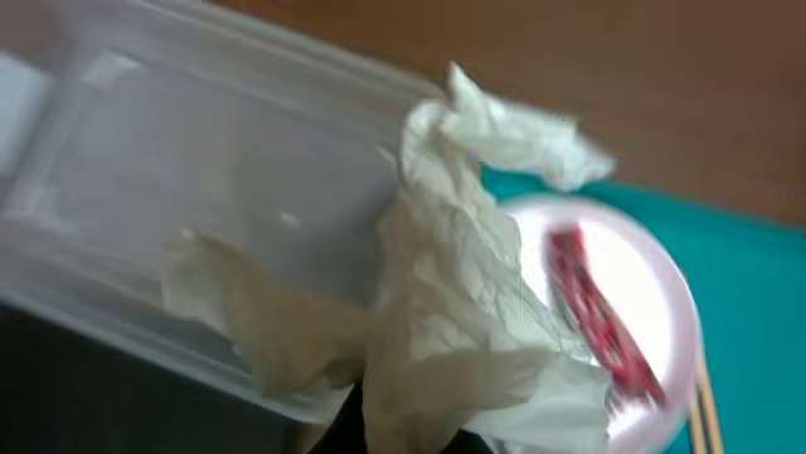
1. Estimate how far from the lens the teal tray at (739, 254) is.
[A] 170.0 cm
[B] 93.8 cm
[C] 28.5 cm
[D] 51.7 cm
[C]
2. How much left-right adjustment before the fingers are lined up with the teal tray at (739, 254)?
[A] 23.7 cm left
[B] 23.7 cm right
[B]
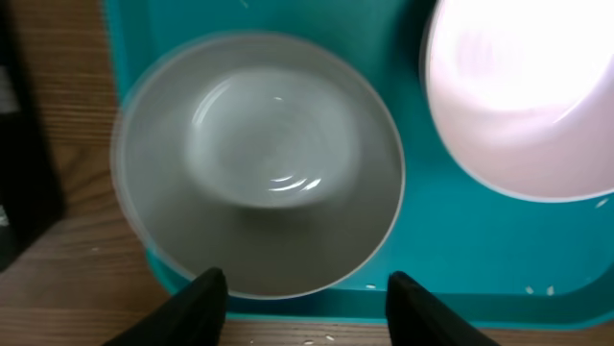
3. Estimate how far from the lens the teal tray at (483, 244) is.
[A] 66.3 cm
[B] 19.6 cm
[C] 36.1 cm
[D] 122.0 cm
[B]
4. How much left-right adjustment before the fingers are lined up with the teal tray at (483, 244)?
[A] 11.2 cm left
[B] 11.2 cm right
[B]
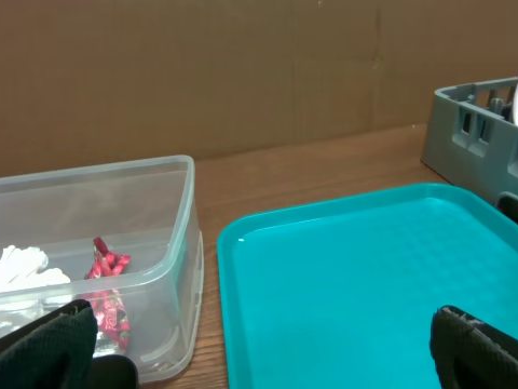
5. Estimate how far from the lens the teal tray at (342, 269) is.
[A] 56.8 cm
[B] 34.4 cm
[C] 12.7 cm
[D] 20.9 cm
[B]
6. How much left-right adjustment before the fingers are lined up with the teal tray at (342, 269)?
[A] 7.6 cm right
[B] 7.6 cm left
[A]
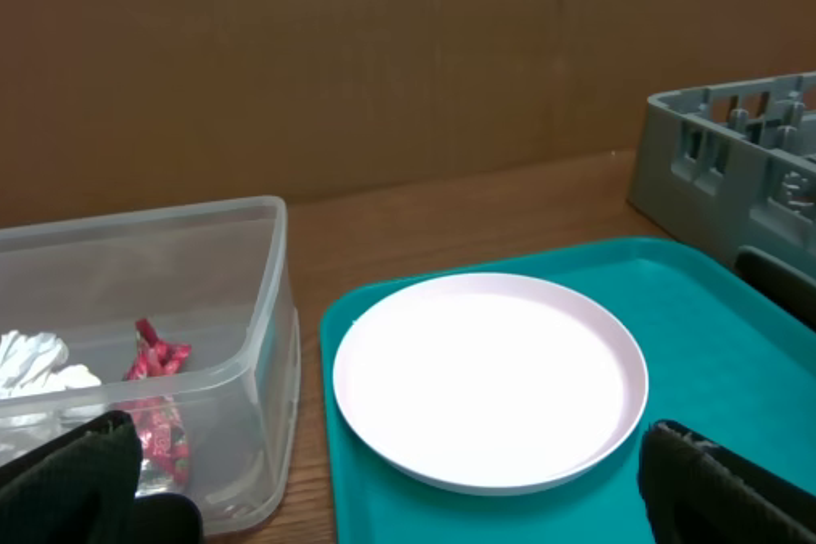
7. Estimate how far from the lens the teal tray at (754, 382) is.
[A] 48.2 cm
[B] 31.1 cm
[B]
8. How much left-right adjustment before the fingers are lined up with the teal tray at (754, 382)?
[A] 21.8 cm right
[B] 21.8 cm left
[A]
